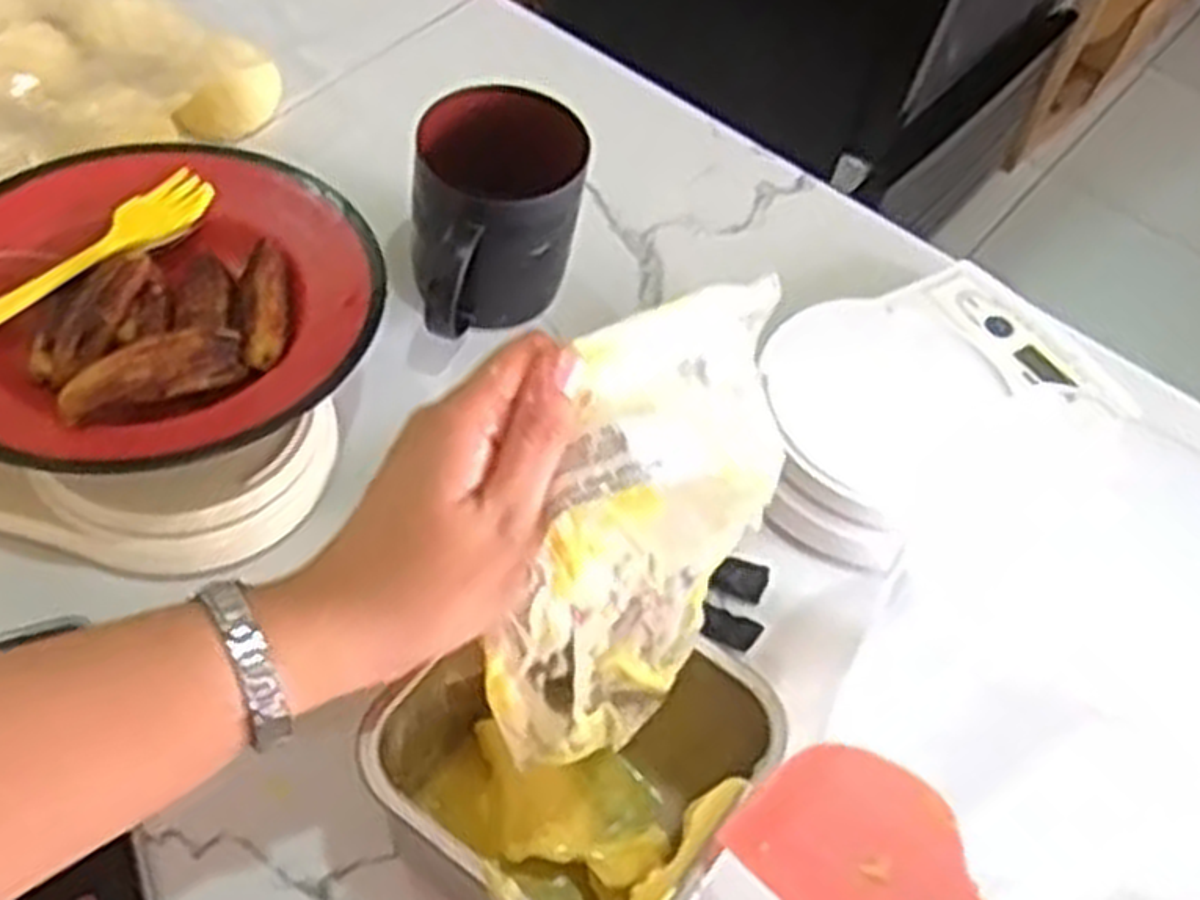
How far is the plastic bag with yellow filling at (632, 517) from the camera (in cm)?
41.1
